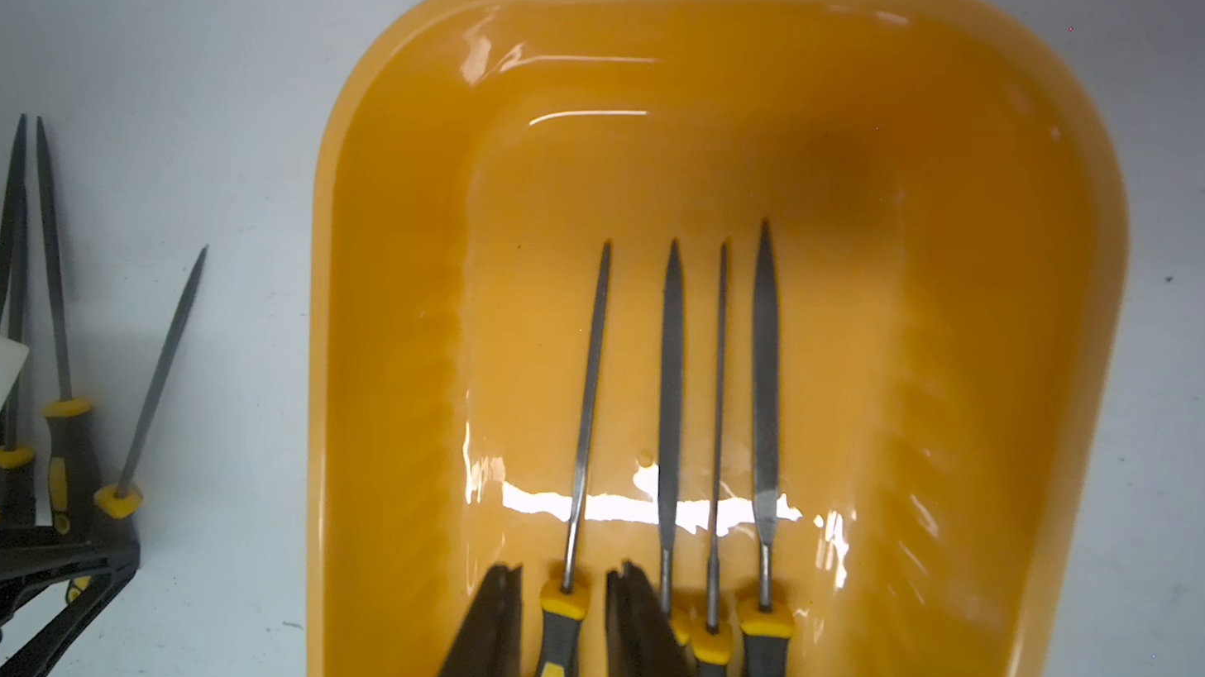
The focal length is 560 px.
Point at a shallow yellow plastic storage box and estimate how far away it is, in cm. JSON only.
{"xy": [561, 112], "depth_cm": 18.2}
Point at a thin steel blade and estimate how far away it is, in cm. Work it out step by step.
Position in the image: (187, 297)
Edges: (119, 497), (203, 246)
Apparent size = sqrt((203 - 119)**2 + (497 - 246)**2) = 265 px
Actual size ~ 11.9 cm
Distance = focal length * actual size / apparent size = 560 * 11.9 / 265 = 25.1 cm
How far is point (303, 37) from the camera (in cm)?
20.4
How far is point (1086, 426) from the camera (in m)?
0.112
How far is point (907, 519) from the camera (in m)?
0.162
